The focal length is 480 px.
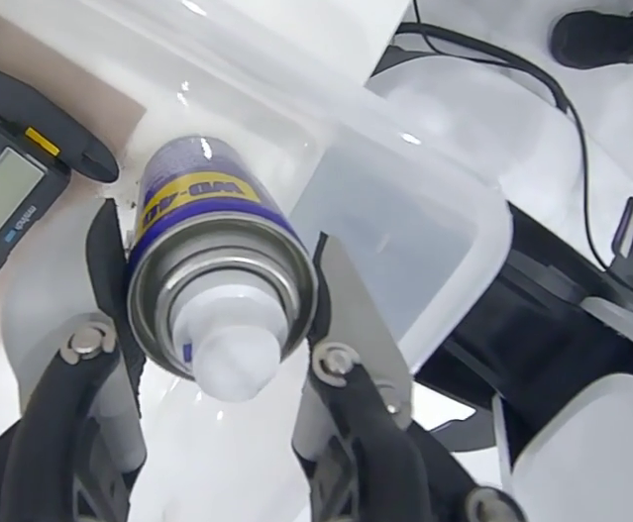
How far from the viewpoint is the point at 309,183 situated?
0.667ft

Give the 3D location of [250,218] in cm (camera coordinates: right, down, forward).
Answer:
(-1.5, -1.0, 10.8)

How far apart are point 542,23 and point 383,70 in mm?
508

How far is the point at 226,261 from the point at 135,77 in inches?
3.87

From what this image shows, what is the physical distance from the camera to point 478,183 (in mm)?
110

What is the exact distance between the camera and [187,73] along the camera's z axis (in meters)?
0.167

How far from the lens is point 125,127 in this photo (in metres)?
0.167

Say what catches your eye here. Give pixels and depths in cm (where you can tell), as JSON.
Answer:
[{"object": "blue spray can", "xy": [216, 219], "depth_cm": 10.5}, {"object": "clear plastic bin", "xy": [225, 19]}]

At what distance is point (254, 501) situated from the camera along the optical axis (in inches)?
11.32

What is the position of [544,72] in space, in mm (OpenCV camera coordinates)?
(427, -355, 954)

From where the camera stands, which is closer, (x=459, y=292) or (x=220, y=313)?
(x=220, y=313)

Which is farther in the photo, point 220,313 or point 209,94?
point 209,94

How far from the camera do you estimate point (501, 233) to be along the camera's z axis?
0.387 feet

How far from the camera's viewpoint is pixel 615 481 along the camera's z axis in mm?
368

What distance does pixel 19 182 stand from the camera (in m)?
0.147

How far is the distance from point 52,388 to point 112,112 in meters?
0.118

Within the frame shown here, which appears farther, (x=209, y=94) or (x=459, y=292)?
(x=209, y=94)

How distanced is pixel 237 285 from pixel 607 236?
2.780 feet
